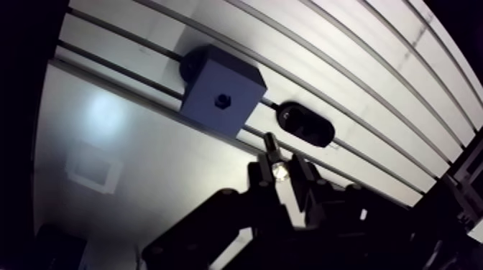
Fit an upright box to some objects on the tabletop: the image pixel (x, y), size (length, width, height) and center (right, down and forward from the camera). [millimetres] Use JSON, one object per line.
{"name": "blue block with hole", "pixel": [222, 90], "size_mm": [93, 81, 68], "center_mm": [-32, -62, 332]}
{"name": "black oval plastic part", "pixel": [294, 118], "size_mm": [96, 42, 28], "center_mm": [96, -15, 398]}

